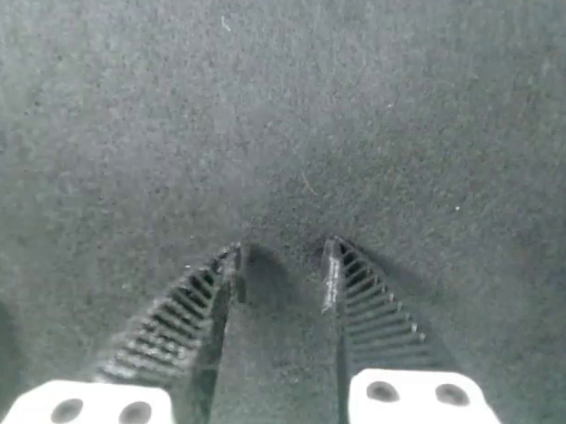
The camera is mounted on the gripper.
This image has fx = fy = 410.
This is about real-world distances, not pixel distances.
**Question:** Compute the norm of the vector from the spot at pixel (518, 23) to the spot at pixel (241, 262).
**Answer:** approx 9.4 cm

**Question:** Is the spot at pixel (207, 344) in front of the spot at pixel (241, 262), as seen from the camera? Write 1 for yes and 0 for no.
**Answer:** 1

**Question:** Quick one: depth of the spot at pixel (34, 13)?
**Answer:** 11.6 cm.

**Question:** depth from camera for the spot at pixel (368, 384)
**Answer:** Depth: 9.3 cm.

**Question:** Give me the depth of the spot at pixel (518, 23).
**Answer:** About 10.2 cm.

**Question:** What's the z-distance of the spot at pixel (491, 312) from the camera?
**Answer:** It's about 11.8 cm away.

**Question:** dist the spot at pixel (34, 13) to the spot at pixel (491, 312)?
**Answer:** About 15.5 cm.

